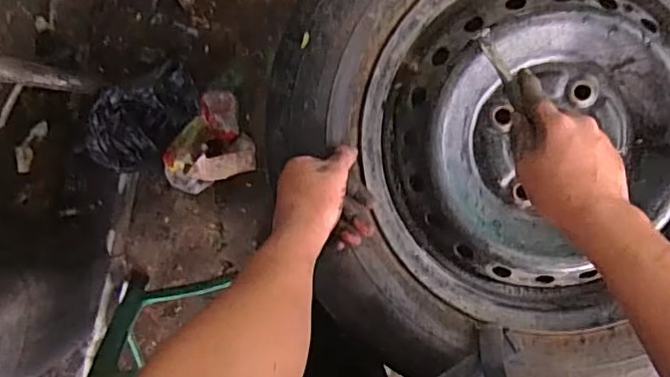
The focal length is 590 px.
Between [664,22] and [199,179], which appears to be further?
[199,179]

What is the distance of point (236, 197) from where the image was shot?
124.0 centimetres

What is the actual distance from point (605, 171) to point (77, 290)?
0.813 m

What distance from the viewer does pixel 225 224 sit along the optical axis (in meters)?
1.247

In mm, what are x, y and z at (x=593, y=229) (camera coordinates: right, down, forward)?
(189, 30, 429)

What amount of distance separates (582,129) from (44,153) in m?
1.077

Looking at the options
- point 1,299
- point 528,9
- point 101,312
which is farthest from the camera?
point 101,312

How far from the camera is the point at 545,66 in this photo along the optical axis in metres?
0.585

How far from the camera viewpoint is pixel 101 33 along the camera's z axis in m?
1.056

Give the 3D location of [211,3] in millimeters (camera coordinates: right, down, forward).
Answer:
(-247, -371, 1178)

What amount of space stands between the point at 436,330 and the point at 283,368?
28.0 centimetres

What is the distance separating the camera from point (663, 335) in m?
0.379

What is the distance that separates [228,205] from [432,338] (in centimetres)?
73.2

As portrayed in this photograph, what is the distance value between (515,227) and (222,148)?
70.8 centimetres

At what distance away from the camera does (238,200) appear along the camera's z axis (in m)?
1.243

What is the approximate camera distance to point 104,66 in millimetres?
1077

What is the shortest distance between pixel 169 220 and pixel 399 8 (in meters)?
0.815

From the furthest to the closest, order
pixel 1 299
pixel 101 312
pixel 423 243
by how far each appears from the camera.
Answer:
pixel 101 312, pixel 1 299, pixel 423 243

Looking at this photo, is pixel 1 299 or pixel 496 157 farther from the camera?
pixel 1 299

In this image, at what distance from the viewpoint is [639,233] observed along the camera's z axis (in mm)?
412

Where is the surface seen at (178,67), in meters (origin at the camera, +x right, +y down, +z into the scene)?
(-0.275, -0.214, 1.035)

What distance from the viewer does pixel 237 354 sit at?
342 mm

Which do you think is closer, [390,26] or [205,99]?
[390,26]
